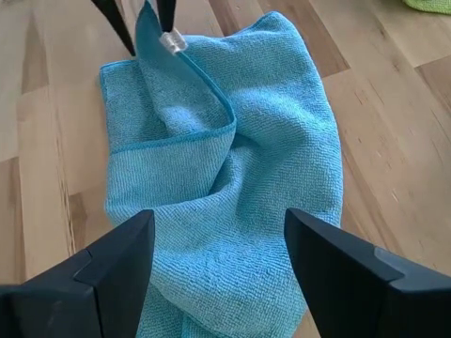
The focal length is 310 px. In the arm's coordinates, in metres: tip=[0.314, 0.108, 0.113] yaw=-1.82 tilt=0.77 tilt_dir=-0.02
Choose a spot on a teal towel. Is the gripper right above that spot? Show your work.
Teal towel: at (225, 156)
Spot straight below the gripper: (241, 254)
Error right in the picture: about -0.009 m
Error up in the picture: about 0.073 m
Picture right, in the arm's axes = (cos(yaw), sin(yaw)) = (cos(-1.82), sin(-1.82)) = (-0.247, -0.969)
Picture up, in the arm's axes = (-sin(yaw), cos(yaw)) = (0.969, -0.247)
Move = error right * picture right + error up * picture up = -0.009 * (-0.247, -0.969) + 0.073 * (0.969, -0.247) = (0.073, -0.009) m
New position = tip + move = (0.314, 0.108) + (0.073, -0.009) = (0.387, 0.099) m
Length of the move = sqrt(0.073^2 + (-0.009)^2) = 0.074 m
Lined up (within 0.02 m)? 0.074 >= 0.02, so no
